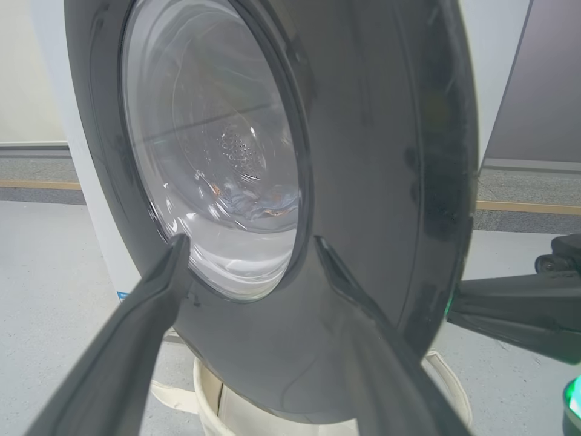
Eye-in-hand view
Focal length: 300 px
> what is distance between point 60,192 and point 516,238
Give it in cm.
Around 192.2 centimeters.
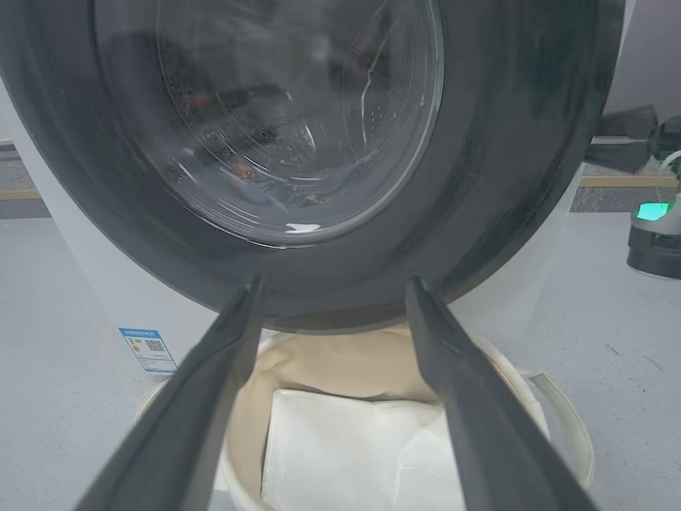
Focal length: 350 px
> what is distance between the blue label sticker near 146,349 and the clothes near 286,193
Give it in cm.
Around 37.1 centimeters.
